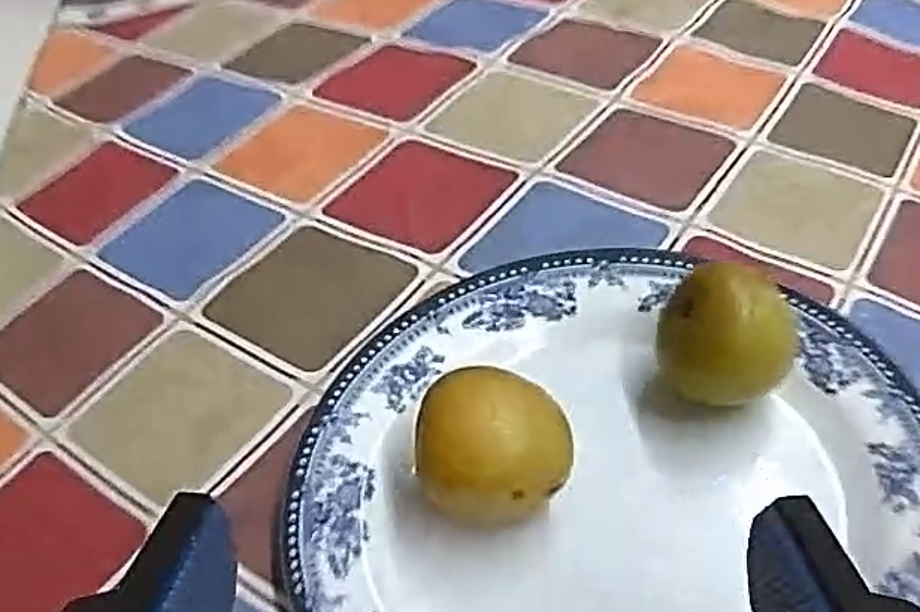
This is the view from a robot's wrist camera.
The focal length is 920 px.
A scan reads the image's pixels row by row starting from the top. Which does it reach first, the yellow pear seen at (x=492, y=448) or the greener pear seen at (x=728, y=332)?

The greener pear

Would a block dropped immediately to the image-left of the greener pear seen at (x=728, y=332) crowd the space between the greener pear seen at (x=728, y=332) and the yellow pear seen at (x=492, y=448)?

Yes

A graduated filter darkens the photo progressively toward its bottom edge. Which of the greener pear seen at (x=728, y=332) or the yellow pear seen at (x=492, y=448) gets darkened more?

The yellow pear

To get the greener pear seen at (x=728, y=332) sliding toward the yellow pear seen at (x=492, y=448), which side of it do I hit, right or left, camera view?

Right

